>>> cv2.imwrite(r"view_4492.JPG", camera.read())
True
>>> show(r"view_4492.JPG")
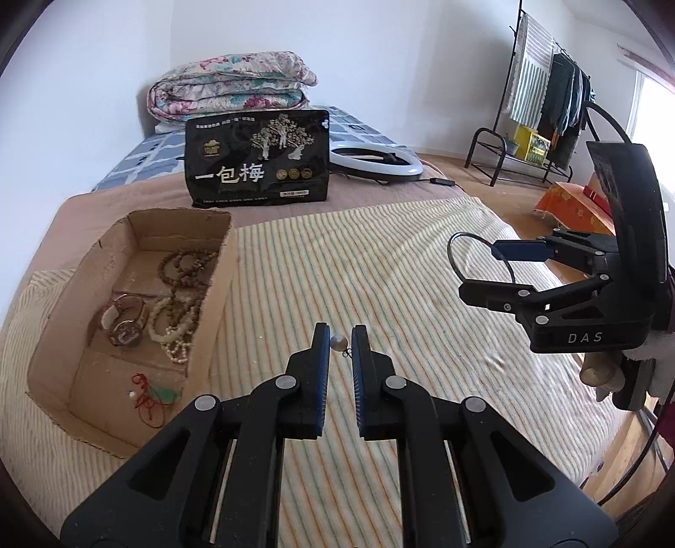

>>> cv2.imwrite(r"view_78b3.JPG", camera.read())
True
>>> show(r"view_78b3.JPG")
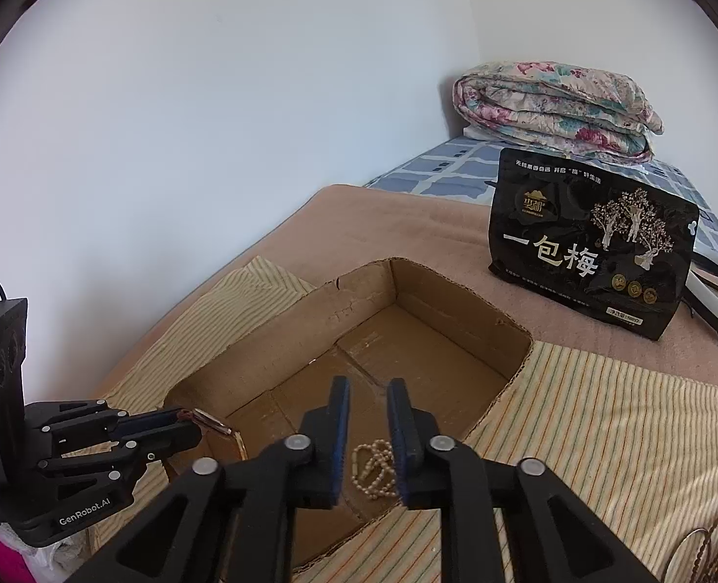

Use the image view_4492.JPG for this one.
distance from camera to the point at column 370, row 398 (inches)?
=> roughly 2.8 in
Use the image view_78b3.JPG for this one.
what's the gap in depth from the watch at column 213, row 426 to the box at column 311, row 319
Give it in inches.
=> roughly 4.4 in
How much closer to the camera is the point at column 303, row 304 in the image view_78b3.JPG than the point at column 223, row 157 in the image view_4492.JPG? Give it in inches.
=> 3.4 in
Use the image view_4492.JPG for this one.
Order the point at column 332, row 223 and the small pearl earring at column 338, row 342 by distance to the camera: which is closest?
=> the small pearl earring at column 338, row 342
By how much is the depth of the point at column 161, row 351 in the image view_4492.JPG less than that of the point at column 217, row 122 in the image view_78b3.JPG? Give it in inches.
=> 8.1 in
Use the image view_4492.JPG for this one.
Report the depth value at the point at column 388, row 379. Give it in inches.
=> roughly 2.9 in
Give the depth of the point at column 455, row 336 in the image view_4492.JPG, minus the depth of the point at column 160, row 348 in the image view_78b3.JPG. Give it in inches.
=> -3.8 in
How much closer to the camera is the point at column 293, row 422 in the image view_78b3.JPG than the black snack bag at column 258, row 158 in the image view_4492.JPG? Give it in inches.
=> 5.4 in
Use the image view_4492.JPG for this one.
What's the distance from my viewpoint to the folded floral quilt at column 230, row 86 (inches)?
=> roughly 32.6 in
